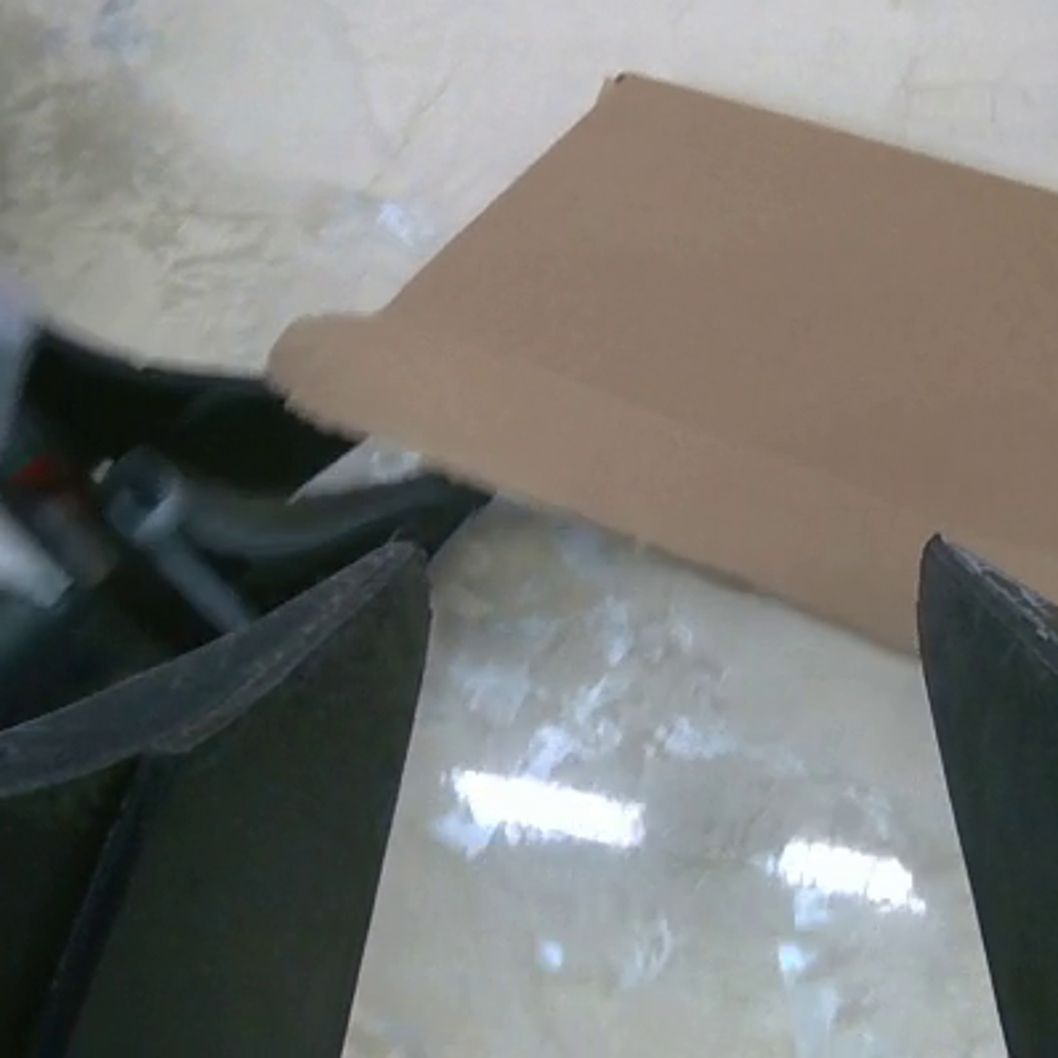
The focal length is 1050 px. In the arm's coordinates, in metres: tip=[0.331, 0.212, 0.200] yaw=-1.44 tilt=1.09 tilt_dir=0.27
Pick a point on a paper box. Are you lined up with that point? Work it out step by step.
Paper box: at (758, 341)
Going straight down, the gripper lands at: (830, 604)
Offset right in the image ~ -0.006 m
Offset up in the image ~ 0.062 m
Image right, in the arm's axes = (cos(yaw), sin(yaw)) = (cos(-1.44), sin(-1.44)) = (0.130, -0.991)
Image up, in the arm's axes = (-sin(yaw), cos(yaw)) = (0.991, 0.130)
Move = offset right * image right + offset up * image up = -0.006 * (0.130, -0.991) + 0.062 * (0.991, 0.130) = (0.061, 0.014) m
Goal = tip + move = (0.331, 0.212) + (0.061, 0.014) = (0.392, 0.226) m
Length of the move = sqrt(0.061**2 + 0.014**2) = 0.063 m
Lined up (within 0.02 m)? 0.063 >= 0.02, so no
